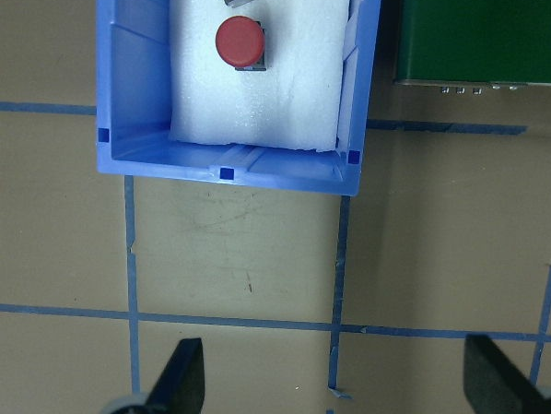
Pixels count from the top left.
Please state the horizontal and vertical adjustment that aligns the gripper's axis with the red button at (x=240, y=41). Use centimeters. left 5.8 / up 15.5
Question for the scene: gripper goes 14 centimeters ahead in its facing direction — is the red button at (x=240, y=41) still beyond it? True or false? True
